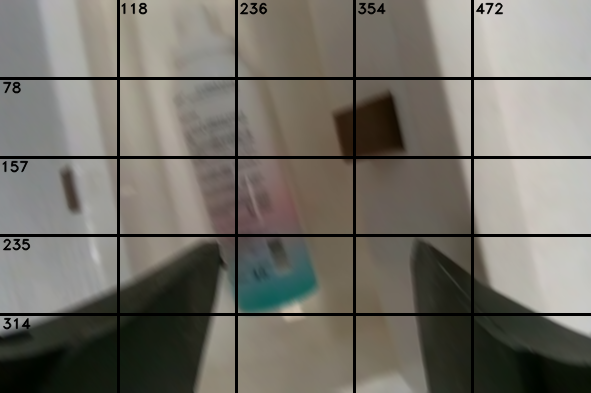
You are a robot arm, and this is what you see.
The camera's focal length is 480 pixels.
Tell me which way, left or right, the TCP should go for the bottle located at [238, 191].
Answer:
left
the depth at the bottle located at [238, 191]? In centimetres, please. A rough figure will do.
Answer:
24
